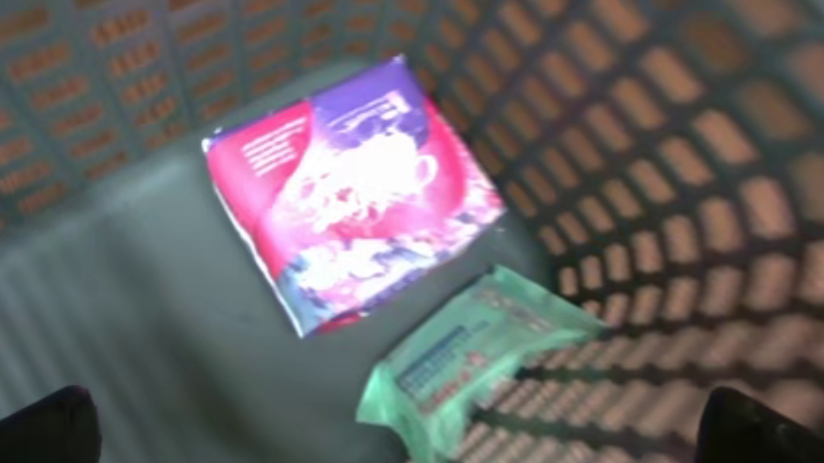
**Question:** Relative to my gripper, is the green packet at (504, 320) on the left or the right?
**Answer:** It's right for the green packet at (504, 320).

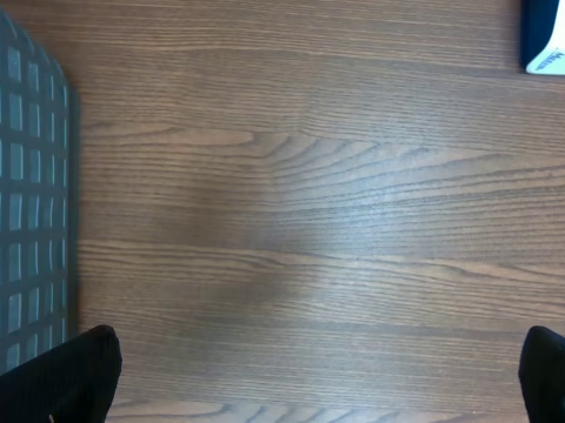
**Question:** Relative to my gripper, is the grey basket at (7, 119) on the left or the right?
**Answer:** It's left for the grey basket at (7, 119).

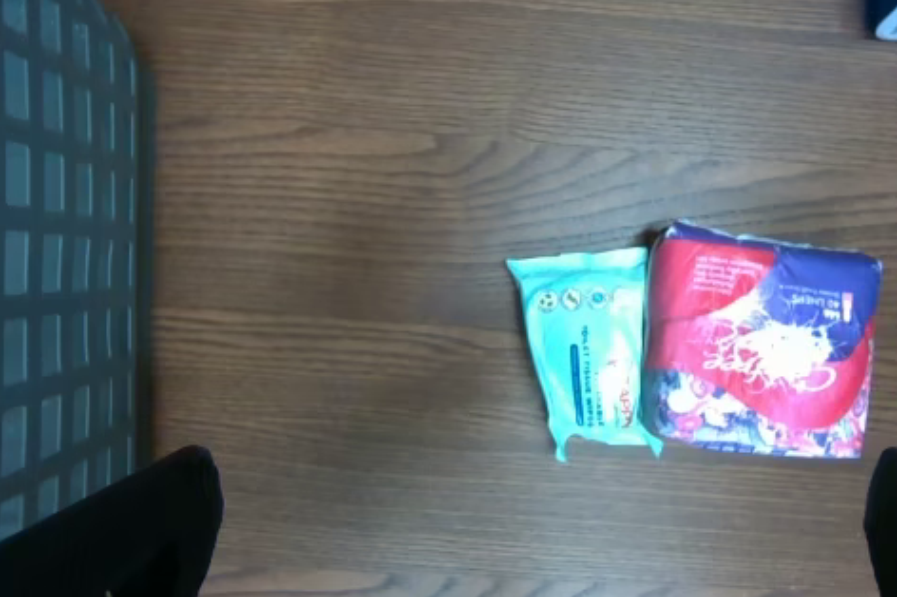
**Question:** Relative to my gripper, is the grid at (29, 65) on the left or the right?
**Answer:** It's left for the grid at (29, 65).

